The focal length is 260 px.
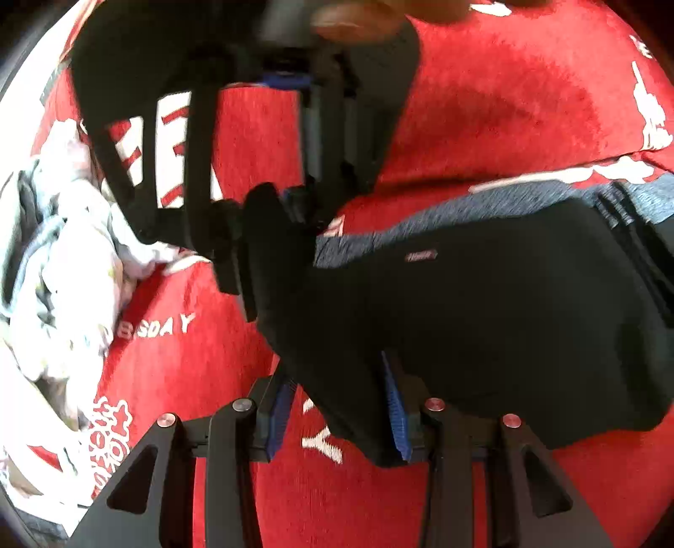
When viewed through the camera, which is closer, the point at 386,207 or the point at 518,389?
the point at 518,389

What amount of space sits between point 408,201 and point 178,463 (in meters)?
0.281

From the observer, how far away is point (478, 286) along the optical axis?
0.463 ft

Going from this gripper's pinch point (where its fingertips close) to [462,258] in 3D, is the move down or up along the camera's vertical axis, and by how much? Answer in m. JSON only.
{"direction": "up", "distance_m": 0.053}

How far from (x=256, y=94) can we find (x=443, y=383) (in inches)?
12.90

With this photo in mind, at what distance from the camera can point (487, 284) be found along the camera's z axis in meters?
0.139

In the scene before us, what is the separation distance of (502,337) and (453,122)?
221 millimetres

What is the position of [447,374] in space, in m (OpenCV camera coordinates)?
(0.056, 0.045, 0.118)

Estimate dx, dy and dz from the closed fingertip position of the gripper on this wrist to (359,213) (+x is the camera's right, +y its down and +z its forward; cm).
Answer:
(2.5, -11.5, 14.8)

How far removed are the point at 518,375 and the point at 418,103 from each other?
0.825ft

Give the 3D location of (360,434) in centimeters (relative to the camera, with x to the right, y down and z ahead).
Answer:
(0.9, 5.8, 8.9)

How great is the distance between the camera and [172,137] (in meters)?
0.258

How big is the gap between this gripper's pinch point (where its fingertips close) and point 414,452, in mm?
77

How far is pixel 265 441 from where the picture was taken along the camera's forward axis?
61 mm

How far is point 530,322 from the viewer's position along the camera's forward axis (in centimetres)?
11.6

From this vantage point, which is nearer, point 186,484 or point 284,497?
point 186,484

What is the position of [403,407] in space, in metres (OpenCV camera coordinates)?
(0.020, 0.037, 0.071)

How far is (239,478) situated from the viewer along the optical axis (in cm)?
4.4

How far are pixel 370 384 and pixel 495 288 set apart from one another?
0.325ft

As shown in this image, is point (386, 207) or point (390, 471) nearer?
point (390, 471)

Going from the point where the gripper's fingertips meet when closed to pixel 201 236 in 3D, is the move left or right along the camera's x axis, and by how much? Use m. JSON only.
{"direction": "left", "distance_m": 0.042}

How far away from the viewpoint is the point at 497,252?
0.484ft

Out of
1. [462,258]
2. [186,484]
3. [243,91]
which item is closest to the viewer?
[186,484]

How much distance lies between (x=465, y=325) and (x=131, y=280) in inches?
17.31

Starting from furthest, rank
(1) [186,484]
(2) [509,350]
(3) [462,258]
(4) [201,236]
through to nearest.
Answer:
(3) [462,258], (2) [509,350], (4) [201,236], (1) [186,484]

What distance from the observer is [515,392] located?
0.097 m

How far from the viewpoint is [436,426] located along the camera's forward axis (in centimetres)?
6.3
